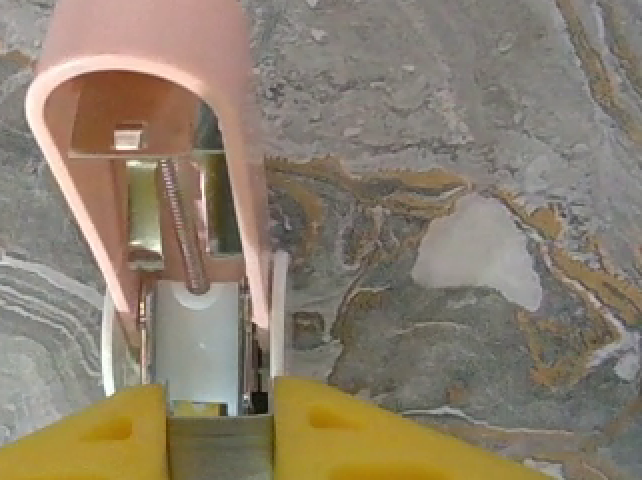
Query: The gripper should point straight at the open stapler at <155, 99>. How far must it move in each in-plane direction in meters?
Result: Left 0.007 meters, up 0.040 meters
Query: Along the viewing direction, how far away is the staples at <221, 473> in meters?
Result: 0.090 meters
